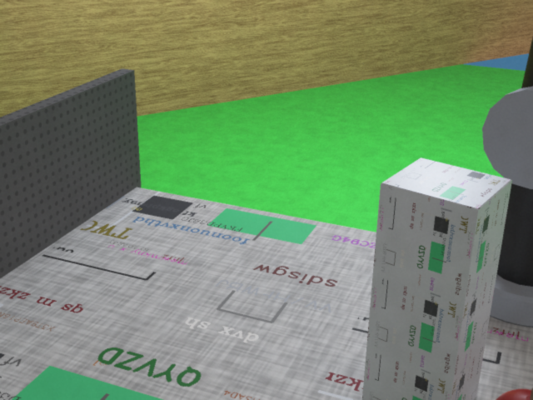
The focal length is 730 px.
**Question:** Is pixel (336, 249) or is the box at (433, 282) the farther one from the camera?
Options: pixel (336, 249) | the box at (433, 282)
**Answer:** pixel (336, 249)

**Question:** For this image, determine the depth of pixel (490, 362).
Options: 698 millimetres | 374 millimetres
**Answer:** 698 millimetres

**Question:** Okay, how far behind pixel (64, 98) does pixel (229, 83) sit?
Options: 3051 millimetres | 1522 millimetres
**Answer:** 3051 millimetres

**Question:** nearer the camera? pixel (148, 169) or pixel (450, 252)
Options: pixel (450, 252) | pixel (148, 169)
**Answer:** pixel (450, 252)

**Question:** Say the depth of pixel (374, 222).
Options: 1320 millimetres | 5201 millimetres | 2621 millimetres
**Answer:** 2621 millimetres

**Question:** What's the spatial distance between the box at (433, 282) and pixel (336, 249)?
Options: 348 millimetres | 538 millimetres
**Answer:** 348 millimetres

